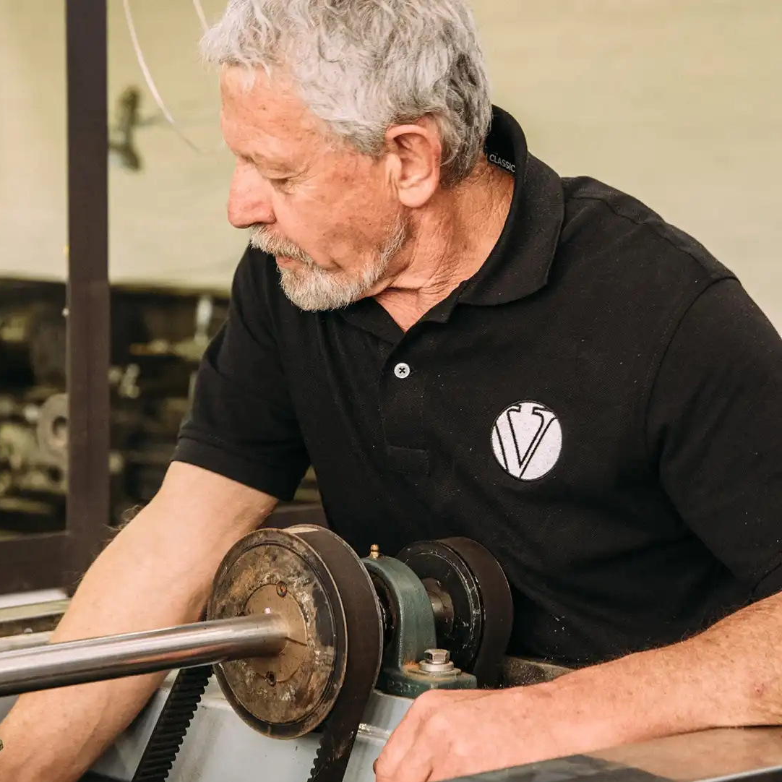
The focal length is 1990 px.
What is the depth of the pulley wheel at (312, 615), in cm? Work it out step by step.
Endpoints: (295, 525), (295, 737)
Physical size ≈ 15.1 cm
Apparent size = 737 - 525 = 212 px
Depth = focal length × physical size / apparent size = 1990 × 15.1 / 212 = 141.7 cm
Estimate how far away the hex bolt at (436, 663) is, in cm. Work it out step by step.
Endpoints: (419, 669), (457, 669)
Physical size ≈ 2.8 cm
Apparent size = 457 - 419 = 38 px
Depth = focal length × physical size / apparent size = 1990 × 2.8 / 38 = 146.6 cm
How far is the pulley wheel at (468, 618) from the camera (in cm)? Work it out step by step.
Endpoints: (425, 541), (495, 687)
Physical size ≈ 12.3 cm
Apparent size = √((495 - 425)² + (687 - 541)²) = 162 px
Depth = focal length × physical size / apparent size = 1990 × 12.3 / 162 = 151.1 cm
